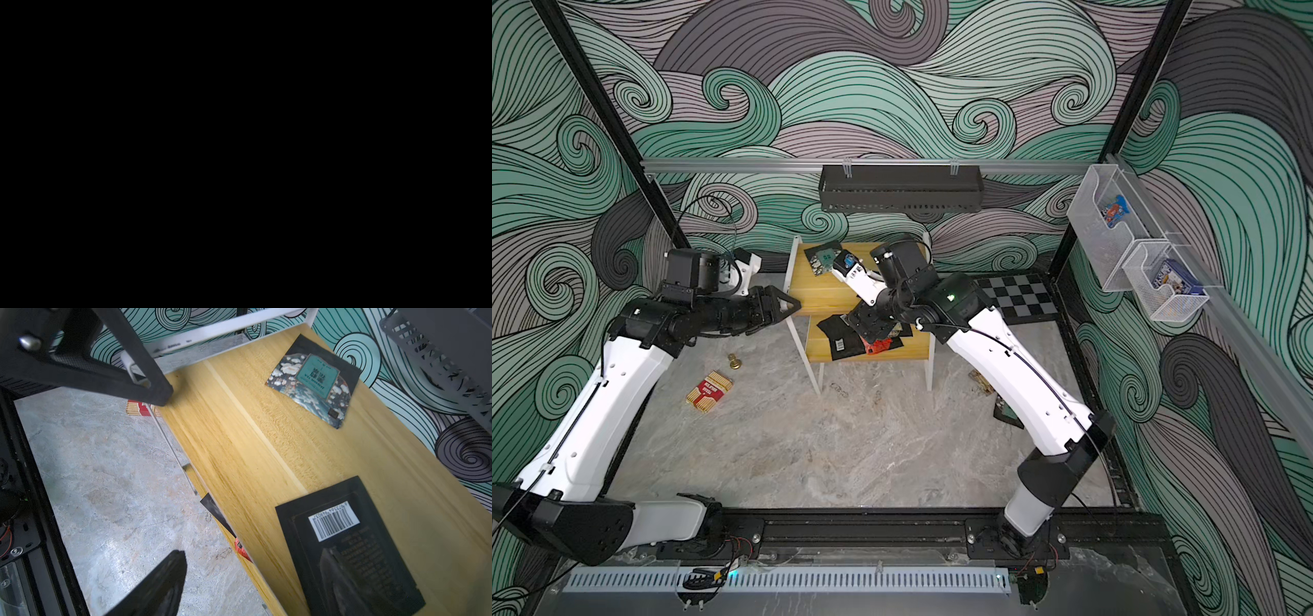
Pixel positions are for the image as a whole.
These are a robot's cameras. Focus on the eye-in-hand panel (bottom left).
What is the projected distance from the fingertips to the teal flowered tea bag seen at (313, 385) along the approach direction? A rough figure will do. 118mm
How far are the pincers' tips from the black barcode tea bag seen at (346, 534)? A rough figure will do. 72mm
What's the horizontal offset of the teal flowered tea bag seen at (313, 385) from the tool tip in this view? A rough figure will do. 59mm right
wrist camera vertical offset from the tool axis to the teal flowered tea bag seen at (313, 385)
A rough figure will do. 73mm up
